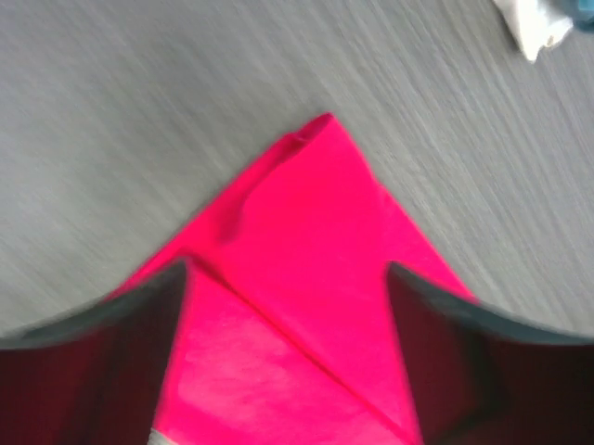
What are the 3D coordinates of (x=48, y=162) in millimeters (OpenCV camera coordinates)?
(-137, -34, 198)

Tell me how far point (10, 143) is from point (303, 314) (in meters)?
0.202

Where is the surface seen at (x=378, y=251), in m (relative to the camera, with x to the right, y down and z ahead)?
(0.060, 0.020, 0.270)

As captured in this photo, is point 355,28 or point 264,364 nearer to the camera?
point 355,28

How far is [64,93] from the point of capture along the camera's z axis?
0.195m

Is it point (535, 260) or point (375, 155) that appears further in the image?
point (535, 260)

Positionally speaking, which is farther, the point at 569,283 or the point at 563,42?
the point at 569,283

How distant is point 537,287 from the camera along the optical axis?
32.8 cm

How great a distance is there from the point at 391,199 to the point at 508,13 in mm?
156

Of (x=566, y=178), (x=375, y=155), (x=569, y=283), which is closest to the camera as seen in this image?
(x=375, y=155)

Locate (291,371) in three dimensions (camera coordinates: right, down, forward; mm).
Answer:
(-4, 108, 266)

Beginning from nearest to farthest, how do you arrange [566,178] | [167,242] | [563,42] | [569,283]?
1. [167,242]
2. [563,42]
3. [566,178]
4. [569,283]

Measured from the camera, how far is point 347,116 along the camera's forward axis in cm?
24.5

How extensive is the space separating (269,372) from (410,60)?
0.242 meters

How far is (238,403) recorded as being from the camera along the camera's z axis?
0.845ft

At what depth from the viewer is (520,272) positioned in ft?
1.043

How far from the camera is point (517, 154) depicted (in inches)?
11.60

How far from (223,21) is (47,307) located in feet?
0.644

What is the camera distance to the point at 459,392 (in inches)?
3.44

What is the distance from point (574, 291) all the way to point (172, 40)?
0.400 m

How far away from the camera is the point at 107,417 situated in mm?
84

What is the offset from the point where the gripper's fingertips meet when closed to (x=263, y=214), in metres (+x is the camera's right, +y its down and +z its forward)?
(-0.019, -0.025, 0.090)

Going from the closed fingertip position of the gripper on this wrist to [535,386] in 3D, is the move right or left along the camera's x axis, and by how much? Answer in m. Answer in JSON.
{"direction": "right", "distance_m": 0.044}

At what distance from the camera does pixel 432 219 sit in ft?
0.920

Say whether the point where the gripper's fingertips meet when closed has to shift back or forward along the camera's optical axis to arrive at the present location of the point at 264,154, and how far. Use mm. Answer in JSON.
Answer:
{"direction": "forward", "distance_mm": 84}

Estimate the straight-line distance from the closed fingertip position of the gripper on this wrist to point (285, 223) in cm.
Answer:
9.8

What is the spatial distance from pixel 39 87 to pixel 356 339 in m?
0.258
